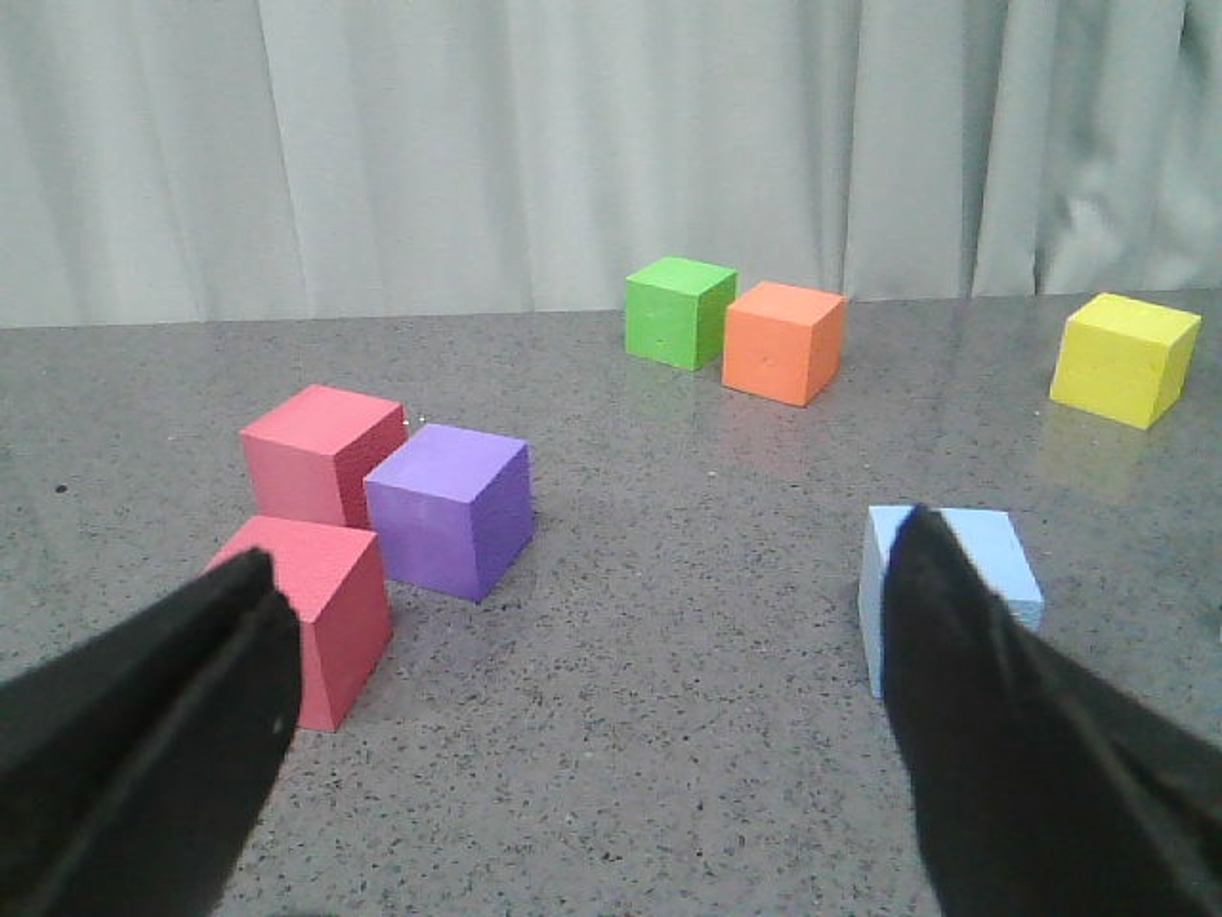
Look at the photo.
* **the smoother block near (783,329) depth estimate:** 24 in
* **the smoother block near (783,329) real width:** 3 in
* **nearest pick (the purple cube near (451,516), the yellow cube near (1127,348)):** The purple cube
